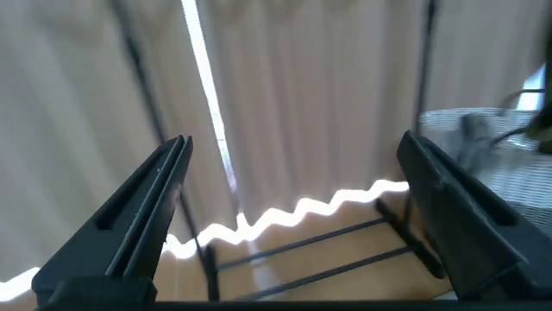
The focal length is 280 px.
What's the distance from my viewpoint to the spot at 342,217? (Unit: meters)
1.179 meters.
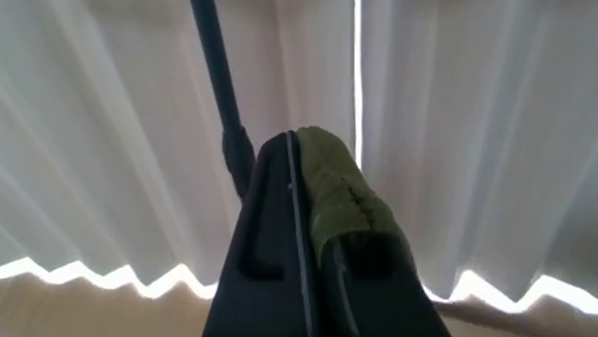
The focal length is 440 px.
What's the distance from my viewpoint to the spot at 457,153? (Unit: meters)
0.777 meters.
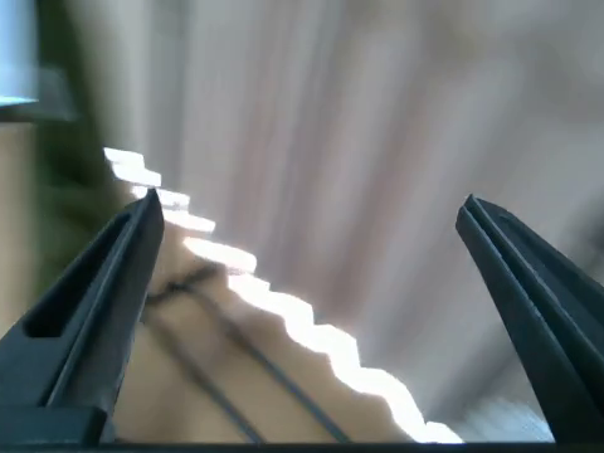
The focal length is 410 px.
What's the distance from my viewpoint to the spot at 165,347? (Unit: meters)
0.993 meters.
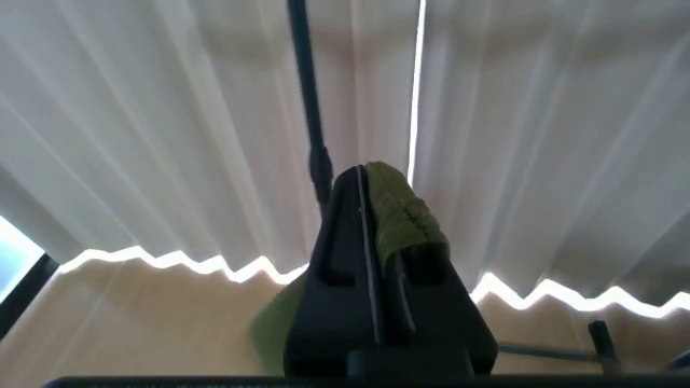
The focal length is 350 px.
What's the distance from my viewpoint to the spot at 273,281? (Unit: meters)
1.242 meters.
